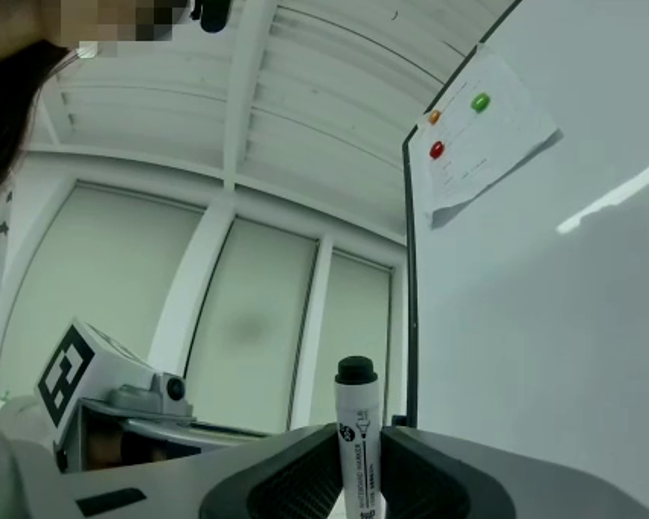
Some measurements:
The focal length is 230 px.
The distance from the camera to the spot at (305, 321) comes out to one hundred sixty-five centimetres.
From the viewpoint of this photo, the spot at (474, 346) is sixteen centimetres away.
Of the spot at (553, 320) and the spot at (409, 464), the lower depth value goes to the spot at (409, 464).
Measured from the camera, the spot at (380, 195) is one hundred eighty centimetres away.
The spot at (533, 341) has a depth from the camera of eleven centimetres.
In this image, the depth of the spot at (355, 507) is roughly seven centimetres.
